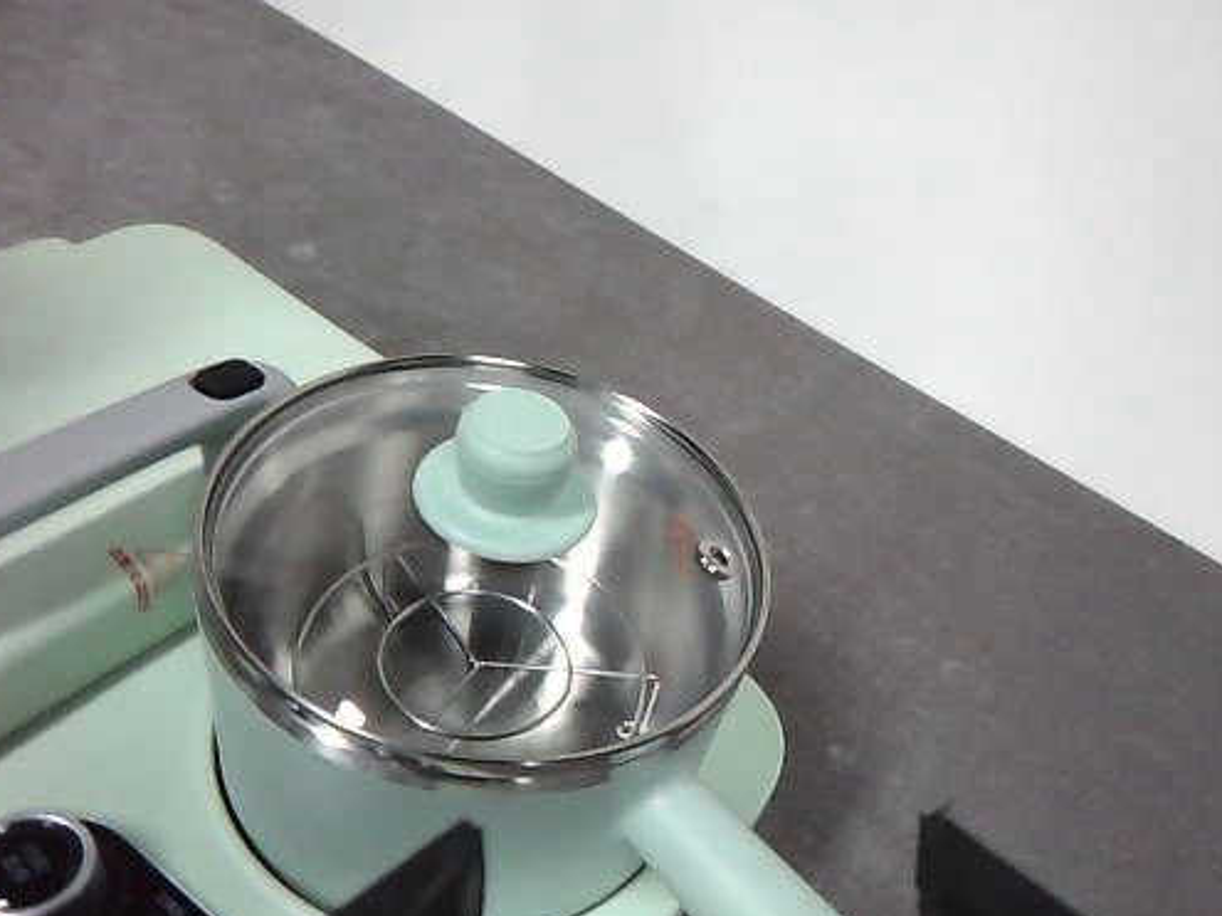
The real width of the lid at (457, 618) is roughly 15.3 centimetres.
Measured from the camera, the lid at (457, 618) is 37.2 centimetres away.
